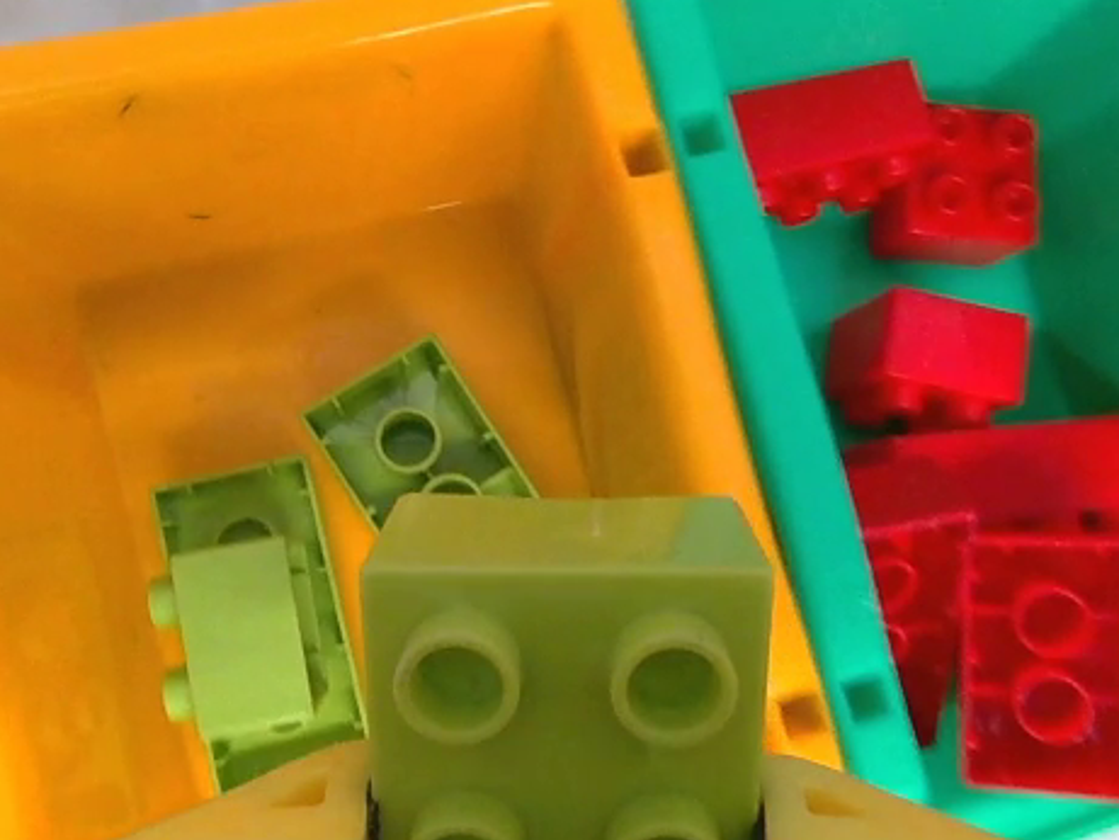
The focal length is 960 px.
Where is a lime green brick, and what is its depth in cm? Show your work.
Position in the image: (566, 717)
Edges: (370, 762), (763, 762)
Size in pixels = 763 - 370 = 393 px
Actual size ≈ 3.0 cm
Depth = focal length * actual size / size in pixels = 960 * 3.0 / 393 = 7.3 cm
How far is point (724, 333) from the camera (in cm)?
14.7
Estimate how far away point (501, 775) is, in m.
0.073
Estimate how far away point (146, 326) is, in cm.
20.5
